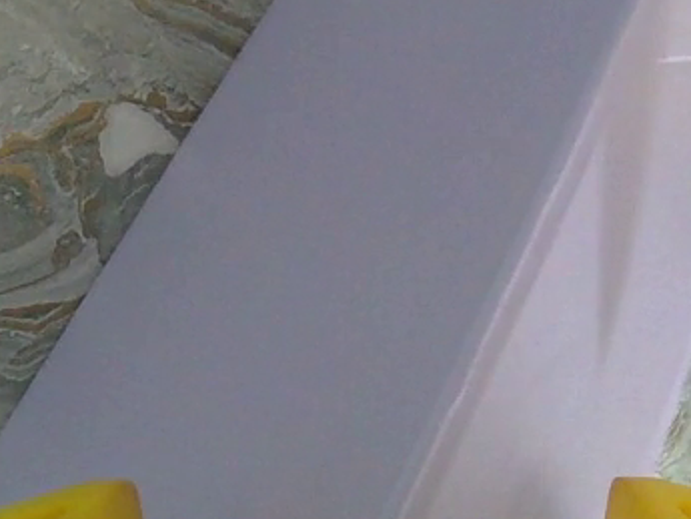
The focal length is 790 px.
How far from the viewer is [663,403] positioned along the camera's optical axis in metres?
0.108

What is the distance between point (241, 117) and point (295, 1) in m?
0.041

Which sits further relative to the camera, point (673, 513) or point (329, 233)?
point (329, 233)

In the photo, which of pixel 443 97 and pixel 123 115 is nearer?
pixel 443 97

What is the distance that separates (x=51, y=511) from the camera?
0.272ft

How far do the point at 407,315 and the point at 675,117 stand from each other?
4.6 centimetres

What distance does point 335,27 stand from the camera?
0.176 m

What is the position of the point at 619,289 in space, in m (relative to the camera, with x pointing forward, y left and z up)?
(0.103, -0.036, -0.004)

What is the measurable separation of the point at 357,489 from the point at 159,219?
0.116 m

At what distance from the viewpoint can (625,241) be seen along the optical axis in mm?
104

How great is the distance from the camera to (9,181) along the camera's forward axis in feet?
0.629

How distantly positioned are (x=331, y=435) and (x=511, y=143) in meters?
0.046

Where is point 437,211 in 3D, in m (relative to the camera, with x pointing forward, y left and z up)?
(0.111, -0.013, 0.007)

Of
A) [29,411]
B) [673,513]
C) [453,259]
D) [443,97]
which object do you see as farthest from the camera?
[29,411]

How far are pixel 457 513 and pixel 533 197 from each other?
3.9 centimetres

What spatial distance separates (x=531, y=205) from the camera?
97 mm

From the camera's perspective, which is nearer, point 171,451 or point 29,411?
point 171,451

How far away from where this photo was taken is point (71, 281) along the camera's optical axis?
0.665 feet

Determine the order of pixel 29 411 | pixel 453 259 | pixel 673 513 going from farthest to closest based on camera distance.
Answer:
pixel 29 411 > pixel 453 259 > pixel 673 513

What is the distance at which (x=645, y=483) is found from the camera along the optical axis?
3.37 inches

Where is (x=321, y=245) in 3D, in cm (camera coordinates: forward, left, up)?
(12.9, 0.4, 0.2)

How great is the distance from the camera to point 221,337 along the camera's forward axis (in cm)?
13.8
